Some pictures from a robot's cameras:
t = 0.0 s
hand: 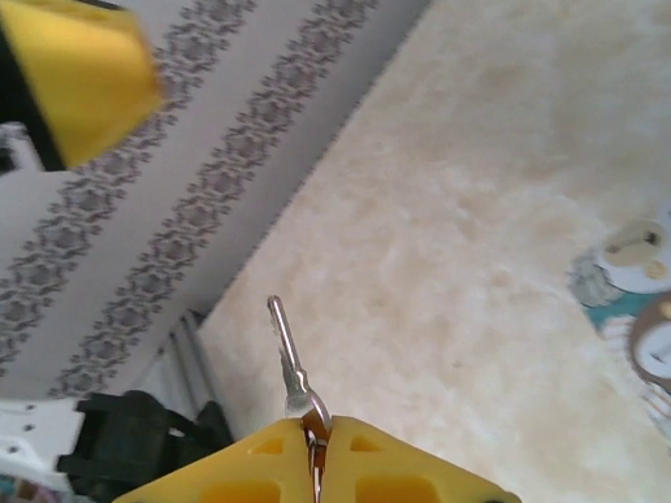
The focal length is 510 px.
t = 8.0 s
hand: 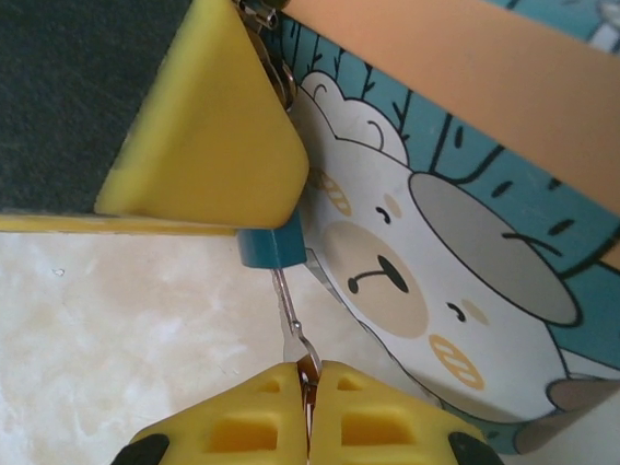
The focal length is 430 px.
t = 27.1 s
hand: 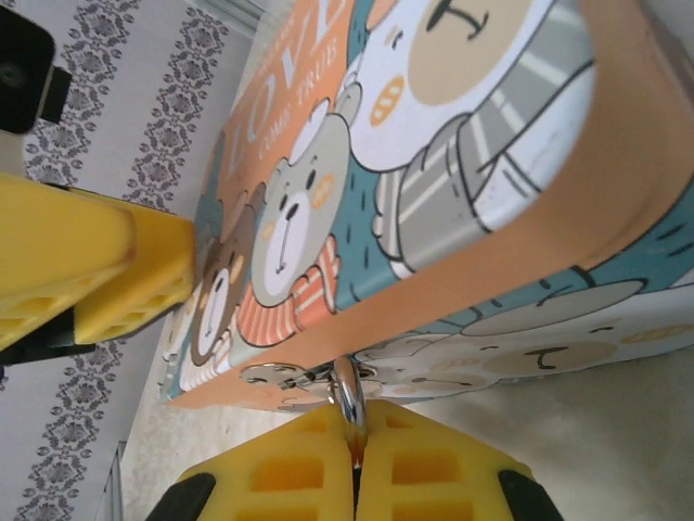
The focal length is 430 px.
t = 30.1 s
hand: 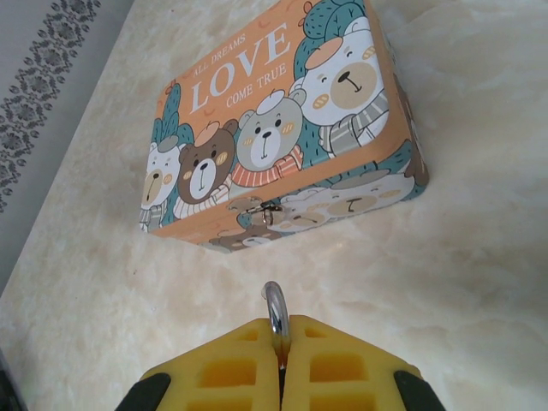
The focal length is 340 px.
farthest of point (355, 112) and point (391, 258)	point (391, 258)
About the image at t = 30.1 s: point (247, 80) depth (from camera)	8.1 in
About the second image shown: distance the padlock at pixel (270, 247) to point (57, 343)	5.7 in
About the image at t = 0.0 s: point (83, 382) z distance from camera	28.5 in
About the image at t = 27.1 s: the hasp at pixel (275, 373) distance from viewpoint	4.0 in
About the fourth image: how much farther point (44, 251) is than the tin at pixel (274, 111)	13.5 in
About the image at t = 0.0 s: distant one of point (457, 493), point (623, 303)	point (623, 303)
